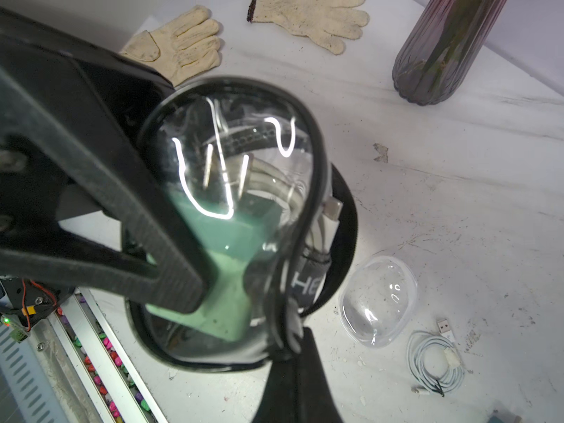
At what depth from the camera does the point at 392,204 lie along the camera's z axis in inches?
13.22

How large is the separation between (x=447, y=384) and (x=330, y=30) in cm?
52.7

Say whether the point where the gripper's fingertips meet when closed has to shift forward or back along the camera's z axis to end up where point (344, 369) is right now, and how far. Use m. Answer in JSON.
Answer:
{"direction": "forward", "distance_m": 0.194}

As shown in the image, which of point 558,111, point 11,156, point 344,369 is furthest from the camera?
point 558,111

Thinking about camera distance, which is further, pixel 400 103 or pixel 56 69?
pixel 400 103

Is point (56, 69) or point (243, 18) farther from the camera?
point (243, 18)

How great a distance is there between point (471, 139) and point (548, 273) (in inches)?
7.72

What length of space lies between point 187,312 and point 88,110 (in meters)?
0.062

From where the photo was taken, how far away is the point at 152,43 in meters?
0.442

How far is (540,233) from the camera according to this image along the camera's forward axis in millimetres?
307

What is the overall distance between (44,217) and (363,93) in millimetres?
416

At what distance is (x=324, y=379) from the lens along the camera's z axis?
0.069 metres

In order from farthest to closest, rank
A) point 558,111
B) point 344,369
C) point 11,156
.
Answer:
point 558,111
point 344,369
point 11,156

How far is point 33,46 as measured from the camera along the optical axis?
0.217 ft

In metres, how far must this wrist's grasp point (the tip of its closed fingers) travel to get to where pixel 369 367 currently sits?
0.253

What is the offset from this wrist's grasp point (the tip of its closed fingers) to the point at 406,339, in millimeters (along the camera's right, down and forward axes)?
(151, 101, 196)

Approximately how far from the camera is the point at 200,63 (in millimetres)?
423

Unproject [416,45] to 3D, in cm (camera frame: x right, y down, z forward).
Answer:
(18.6, -21.3, 31.4)

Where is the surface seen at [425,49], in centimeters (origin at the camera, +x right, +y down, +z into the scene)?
(19.5, -20.5, 30.8)

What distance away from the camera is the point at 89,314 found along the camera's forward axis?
0.341 m

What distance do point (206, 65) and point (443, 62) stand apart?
0.375m

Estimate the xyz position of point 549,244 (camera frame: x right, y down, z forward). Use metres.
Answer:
(0.361, 0.041, 0.303)

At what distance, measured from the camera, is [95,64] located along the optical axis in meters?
0.083

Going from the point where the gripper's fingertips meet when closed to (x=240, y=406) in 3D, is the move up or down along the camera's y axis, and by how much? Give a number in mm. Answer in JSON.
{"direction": "down", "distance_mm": 168}

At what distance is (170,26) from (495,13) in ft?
1.660

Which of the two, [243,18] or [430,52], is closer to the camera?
[430,52]

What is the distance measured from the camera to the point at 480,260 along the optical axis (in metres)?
0.306
